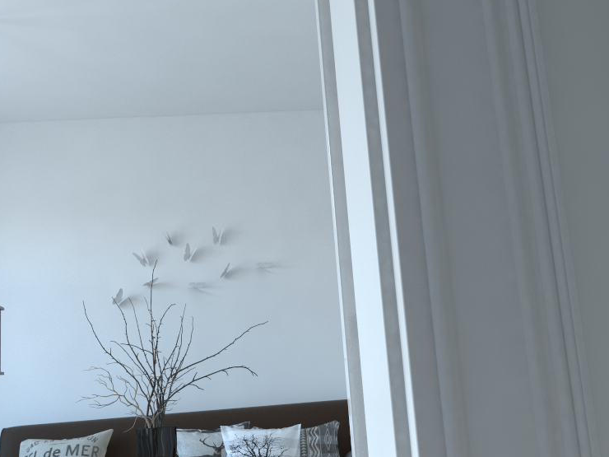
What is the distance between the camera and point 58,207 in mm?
4835

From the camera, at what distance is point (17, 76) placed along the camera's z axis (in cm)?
436

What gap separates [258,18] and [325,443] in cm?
236

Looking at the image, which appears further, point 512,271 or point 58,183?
point 58,183

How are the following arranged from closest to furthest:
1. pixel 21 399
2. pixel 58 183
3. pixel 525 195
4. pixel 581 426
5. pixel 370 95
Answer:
pixel 581 426 → pixel 525 195 → pixel 370 95 → pixel 21 399 → pixel 58 183

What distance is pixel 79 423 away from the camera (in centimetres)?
430

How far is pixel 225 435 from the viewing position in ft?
13.3

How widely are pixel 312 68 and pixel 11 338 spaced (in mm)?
2509

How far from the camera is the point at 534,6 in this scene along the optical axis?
0.78 metres

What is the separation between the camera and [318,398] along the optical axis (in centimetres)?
461

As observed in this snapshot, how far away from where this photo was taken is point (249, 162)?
4.97m

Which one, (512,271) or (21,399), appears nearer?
(512,271)

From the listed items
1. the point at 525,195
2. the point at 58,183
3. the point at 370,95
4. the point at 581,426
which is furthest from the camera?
the point at 58,183

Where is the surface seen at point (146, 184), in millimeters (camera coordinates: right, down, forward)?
(-1045, -291, 4901)

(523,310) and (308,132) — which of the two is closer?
(523,310)

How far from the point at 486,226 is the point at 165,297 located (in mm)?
4165

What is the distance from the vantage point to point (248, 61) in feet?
14.3

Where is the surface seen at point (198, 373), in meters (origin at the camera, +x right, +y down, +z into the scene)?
(-0.67, 0.92, 4.61)

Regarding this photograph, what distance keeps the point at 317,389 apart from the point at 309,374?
0.11 metres

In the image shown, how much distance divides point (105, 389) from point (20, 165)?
158 centimetres

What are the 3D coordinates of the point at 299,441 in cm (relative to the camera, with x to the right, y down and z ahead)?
(-3, 119, 404)

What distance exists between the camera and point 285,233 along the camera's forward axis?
4.87 metres

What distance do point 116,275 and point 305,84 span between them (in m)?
1.72
